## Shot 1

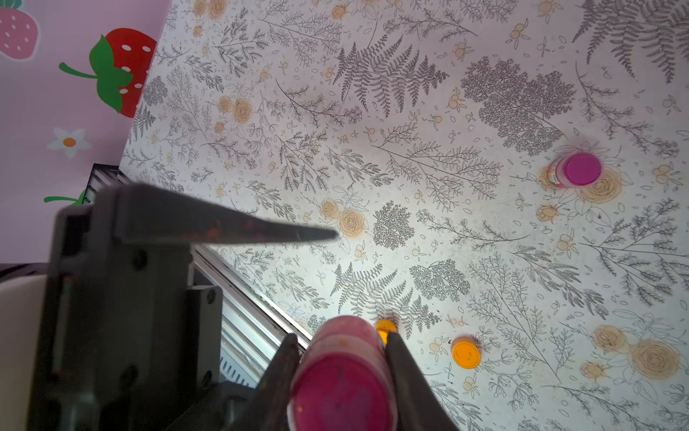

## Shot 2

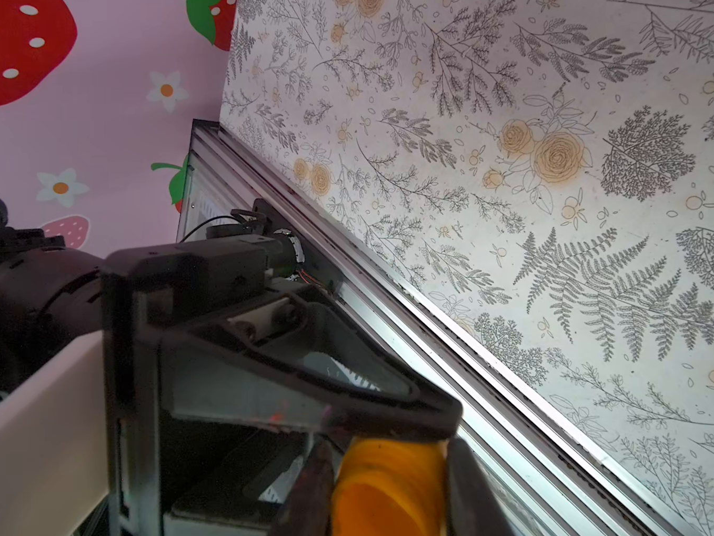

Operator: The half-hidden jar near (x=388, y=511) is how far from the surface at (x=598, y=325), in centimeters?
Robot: ~28.7 centimetres.
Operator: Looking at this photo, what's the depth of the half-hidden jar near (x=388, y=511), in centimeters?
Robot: ~8.0 centimetres.
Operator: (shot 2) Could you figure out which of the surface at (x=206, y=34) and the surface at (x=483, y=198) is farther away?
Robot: The surface at (x=206, y=34).
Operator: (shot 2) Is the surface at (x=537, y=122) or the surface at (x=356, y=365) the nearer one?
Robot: The surface at (x=356, y=365).
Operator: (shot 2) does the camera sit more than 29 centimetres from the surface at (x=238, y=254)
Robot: Nope.
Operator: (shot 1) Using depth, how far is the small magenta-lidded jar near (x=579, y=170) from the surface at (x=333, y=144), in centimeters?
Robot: ~28.8 centimetres.
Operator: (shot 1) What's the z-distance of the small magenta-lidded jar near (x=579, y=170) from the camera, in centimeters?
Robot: ~24.9 centimetres.
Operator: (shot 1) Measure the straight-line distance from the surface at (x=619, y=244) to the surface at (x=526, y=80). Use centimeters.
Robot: ~20.1 centimetres.
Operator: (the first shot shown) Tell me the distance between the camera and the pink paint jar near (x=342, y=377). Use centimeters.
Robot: ~6.6 centimetres.
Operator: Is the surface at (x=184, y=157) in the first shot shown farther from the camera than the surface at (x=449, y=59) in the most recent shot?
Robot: Yep.
